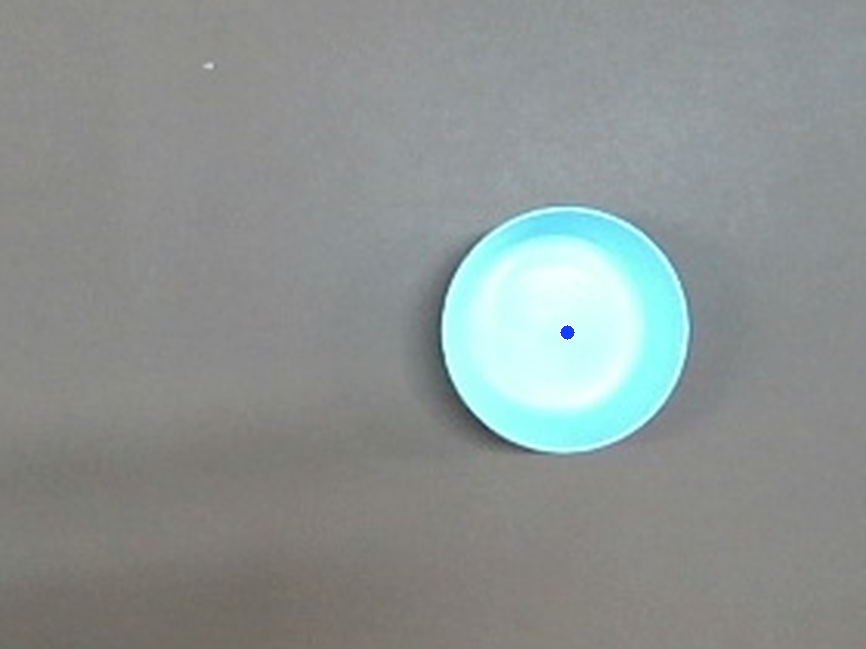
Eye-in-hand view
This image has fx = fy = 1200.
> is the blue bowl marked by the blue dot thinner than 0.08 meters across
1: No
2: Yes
1
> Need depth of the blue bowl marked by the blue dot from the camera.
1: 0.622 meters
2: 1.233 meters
1
